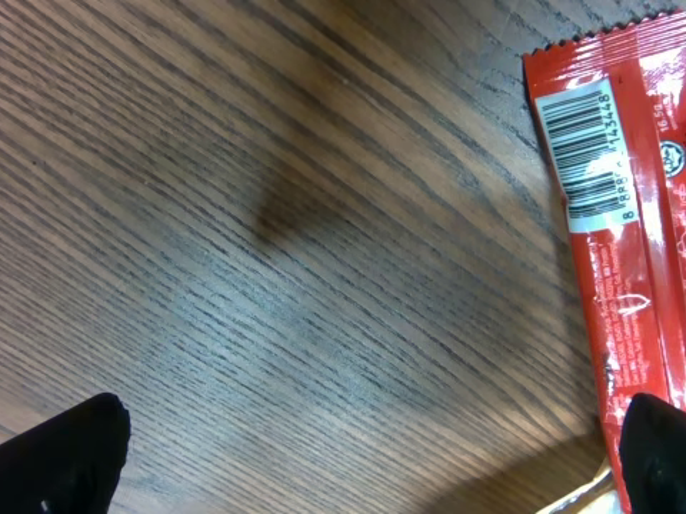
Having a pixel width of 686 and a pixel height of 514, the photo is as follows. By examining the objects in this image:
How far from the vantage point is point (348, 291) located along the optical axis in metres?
0.131

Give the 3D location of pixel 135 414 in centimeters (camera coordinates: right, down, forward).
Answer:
(-7.0, 5.3, 15.9)

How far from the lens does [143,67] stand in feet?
0.380

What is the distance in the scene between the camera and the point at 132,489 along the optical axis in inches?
6.82

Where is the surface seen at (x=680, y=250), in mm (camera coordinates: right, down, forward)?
(82, -2, 107)

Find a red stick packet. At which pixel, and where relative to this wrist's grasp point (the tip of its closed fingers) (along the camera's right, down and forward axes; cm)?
[630, 244], offset (6.6, -3.7, 1.3)

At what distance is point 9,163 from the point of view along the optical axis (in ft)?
0.428

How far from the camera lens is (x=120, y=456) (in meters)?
0.096

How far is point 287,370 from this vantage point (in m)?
0.144

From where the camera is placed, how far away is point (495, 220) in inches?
4.64

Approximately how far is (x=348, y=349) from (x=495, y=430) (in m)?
0.054

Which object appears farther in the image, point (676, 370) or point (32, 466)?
point (676, 370)

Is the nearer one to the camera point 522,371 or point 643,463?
point 643,463

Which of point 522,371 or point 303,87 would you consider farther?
point 522,371

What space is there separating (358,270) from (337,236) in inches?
0.44

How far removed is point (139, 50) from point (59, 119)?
0.030m

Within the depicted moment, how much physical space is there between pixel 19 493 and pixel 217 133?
8.4 centimetres

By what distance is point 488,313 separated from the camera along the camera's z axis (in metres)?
0.128
